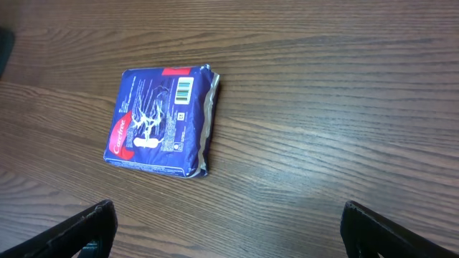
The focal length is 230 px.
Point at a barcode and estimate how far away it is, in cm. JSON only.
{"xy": [185, 81], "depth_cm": 26.7}
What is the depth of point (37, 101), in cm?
43.3
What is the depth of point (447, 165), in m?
0.221
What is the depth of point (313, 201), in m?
0.251
